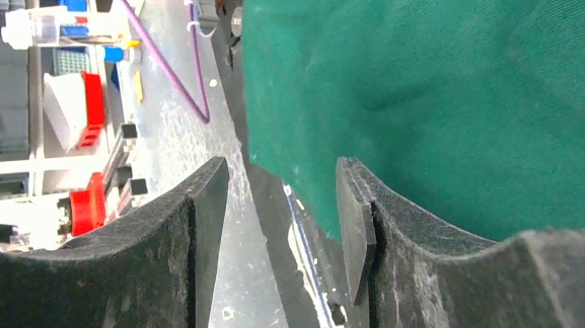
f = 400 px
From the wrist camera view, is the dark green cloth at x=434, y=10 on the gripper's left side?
nope
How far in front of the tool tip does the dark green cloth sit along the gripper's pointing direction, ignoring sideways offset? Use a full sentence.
Looking down the gripper's axis, the fingertips are behind the dark green cloth by 4.9 cm.
